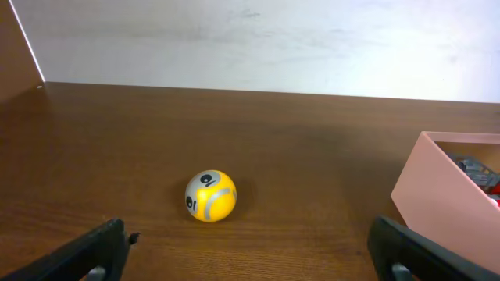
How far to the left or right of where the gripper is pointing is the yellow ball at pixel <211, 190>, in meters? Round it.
left by 0.04
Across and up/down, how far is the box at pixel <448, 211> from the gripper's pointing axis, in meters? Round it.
right by 0.19; down by 0.09
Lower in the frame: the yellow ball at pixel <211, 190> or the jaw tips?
the jaw tips
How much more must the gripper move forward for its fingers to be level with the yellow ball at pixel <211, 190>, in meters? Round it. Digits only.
0.15
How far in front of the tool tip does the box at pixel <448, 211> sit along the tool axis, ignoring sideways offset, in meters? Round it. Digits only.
0.11
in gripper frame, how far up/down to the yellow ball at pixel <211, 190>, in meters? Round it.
down by 0.09
